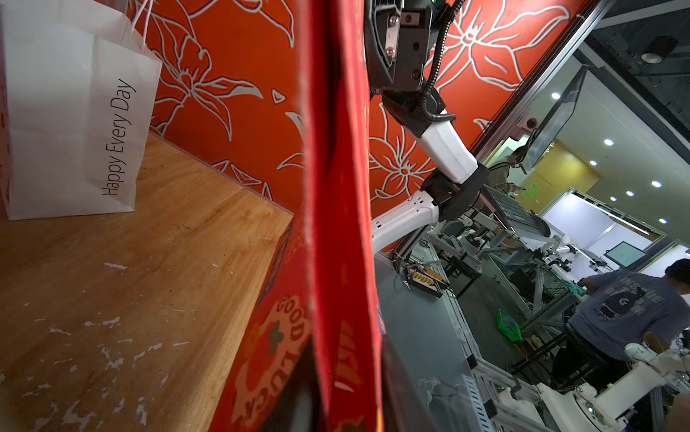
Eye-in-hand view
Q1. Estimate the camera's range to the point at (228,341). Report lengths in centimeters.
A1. Approximately 38.1 centimeters

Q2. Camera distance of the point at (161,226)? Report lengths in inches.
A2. Approximately 18.5 inches

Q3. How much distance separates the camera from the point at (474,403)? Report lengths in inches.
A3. Approximately 22.6 inches

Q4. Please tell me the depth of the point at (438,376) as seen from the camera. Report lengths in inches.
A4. Approximately 22.6 inches

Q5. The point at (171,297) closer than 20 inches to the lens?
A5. Yes

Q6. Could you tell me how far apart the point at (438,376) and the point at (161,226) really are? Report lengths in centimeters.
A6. Approximately 67.8 centimeters

